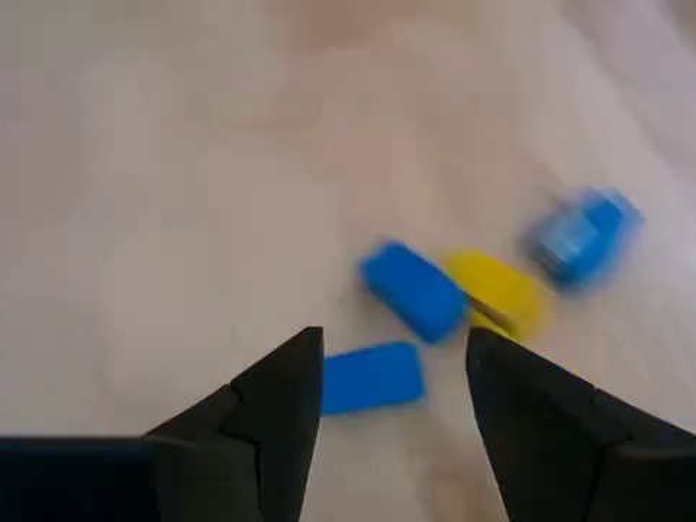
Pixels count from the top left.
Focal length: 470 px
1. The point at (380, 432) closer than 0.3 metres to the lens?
yes
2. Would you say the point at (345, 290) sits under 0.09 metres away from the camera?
no
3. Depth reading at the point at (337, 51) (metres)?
about 0.233 metres
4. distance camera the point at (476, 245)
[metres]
about 0.191 metres
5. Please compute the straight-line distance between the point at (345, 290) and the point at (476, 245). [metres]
about 0.056 metres
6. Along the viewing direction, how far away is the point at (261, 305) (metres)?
about 0.182 metres
